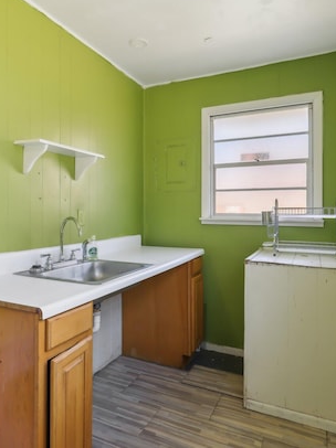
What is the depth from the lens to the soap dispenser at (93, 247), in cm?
230.7
